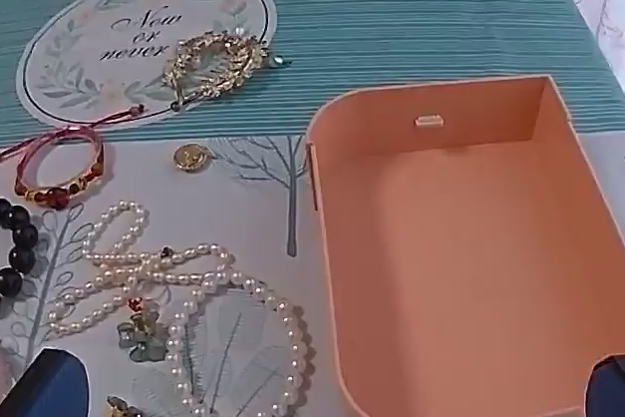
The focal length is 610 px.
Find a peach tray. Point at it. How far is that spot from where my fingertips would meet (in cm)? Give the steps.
Where the fingertips would meet: pixel (340, 361), depth ~ 12.9 cm
Peach tray: pixel (483, 279), depth ~ 28.6 cm
Ahead = object depth - fingertip depth = 28.6 - 12.9 = 15.7 cm
Right of the fingertips ~ 7.1 cm
Down from the fingertips ~ 0.5 cm
Straight-line distance = sqrt(ahead**2 + right**2 + down**2) = sqrt(15.7**2 + 7.1**2 + 0.5**2) = 17.2 cm
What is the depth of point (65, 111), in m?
0.391
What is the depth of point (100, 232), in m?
0.319
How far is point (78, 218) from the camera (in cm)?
32.7
